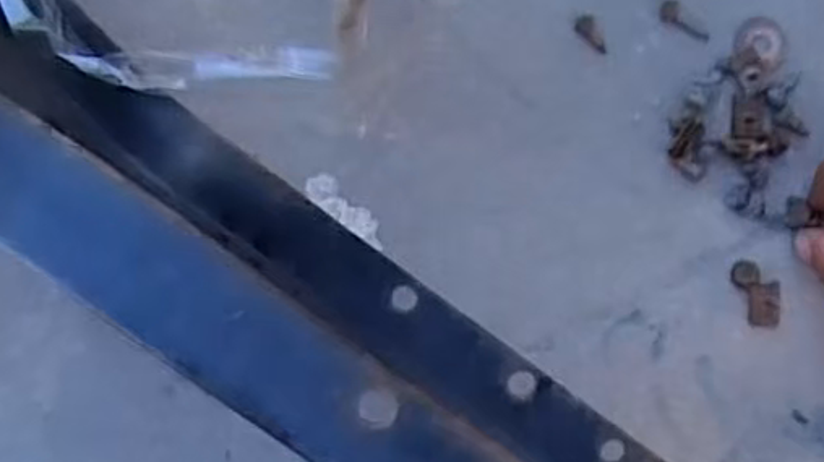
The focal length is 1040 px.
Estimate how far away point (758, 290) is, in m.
0.467
